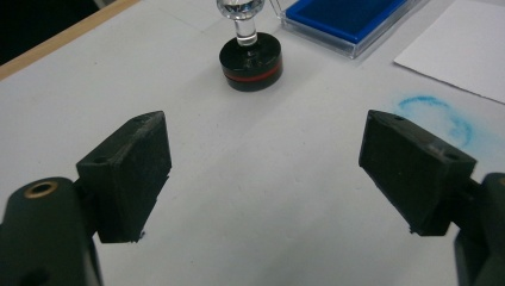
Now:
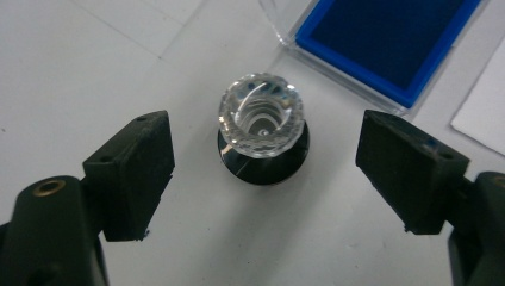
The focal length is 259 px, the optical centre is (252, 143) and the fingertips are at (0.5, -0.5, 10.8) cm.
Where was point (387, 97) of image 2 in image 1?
[342, 38]
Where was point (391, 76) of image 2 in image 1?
[346, 28]
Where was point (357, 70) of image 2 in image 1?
[324, 26]
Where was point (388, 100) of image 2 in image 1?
[344, 41]
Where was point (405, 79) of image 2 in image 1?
[356, 28]
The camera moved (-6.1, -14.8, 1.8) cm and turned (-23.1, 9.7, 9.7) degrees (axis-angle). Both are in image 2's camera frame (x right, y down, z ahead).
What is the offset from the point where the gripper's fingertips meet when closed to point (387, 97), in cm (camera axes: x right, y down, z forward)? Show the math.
Match in image 1: (342, 38)
Lens distortion: small
Corrected for the turn = (342, 38) rotated by (23.1, -9.7, -9.7) degrees = (281, -123)
Shift in y = -123 − 97 = -220 px
Pixels from centre = -123 − 143 = -266 px
Depth = (focal length × move down − pixels from centre × move ahead) ÷ shift = (259 × (-14.8) − (-266) × 1.8) ÷ (-220) = (-3833.2 − (-478.8)) ÷ (-220) = -3354.4 ÷ (-220) = 15.2 cm
Right of the camera = (x − centre x) × depth ÷ focal length = (387 − 252) × 15.2 ÷ 259 = 7.9 cm
Down from the camera = (y − centre y) × depth ÷ focal length = (97 − 143) × 15.2 ÷ 259 = -2.7 cm
Offset = (right, down, depth) − fingertips = (7.9, -2.7, 15.2) − (0.5, -0.5, 10.8) = (7.4, -2.2, 4.4) cm
Between the fingers? no
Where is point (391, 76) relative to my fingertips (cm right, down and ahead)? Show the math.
Match in image 1: (346, 28)
Lens distortion: small
Corrected for the turn = (346, 28) rotated by (23.1, -9.7, -9.7) degrees = (285, -141)
Shift in y = -141 − 76 = -217 px
Pixels from centre = -141 − 143 = -284 px
Depth = (focal length × move down − pixels from centre × move ahead) ÷ shift = (259 × (-14.8) − (-284) × 1.8) ÷ (-217) = (-3833.2 − (-511.2)) ÷ (-217) = -3322 ÷ (-217) = 15.3 cm
Right of the camera = (x − centre x) × depth ÷ focal length = (391 − 252) × 15.3 ÷ 259 = 8.2 cm
Down from the camera = (y − centre y) × depth ÷ focal length = (76 − 143) × 15.3 ÷ 259 = -4.0 cm
Offset = (right, down, depth) − fingertips = (8.2, -4.0, 15.3) − (0.5, -0.5, 10.8) = (7.7, -3.5, 4.5) cm
Between the fingers? no
